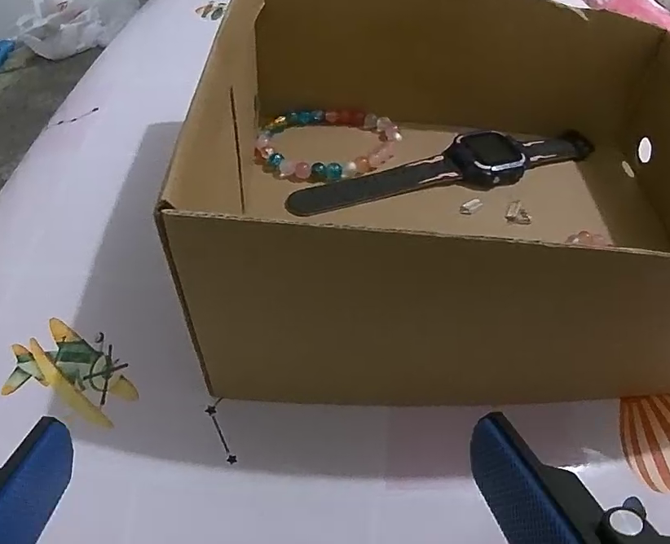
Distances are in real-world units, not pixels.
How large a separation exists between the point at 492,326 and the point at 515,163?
0.586ft

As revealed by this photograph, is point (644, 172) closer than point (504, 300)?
No

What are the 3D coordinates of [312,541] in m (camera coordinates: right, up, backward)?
(-0.006, -0.104, -0.174)

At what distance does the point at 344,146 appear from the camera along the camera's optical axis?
0.32 m

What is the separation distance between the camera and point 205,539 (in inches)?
6.69

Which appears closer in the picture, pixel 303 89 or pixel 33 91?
pixel 303 89

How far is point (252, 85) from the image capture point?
28.0 centimetres

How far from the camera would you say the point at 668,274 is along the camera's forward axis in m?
0.14

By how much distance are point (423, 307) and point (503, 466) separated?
2.55 inches

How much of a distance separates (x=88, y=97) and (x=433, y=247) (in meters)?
0.34

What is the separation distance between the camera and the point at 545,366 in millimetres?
186

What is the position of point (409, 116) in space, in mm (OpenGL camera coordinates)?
(54, 109, -337)

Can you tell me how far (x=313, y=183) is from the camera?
29.7cm

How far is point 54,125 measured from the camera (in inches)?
12.83

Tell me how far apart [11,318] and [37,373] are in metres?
0.04

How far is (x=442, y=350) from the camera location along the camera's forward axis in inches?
6.79

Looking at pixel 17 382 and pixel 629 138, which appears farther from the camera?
pixel 629 138
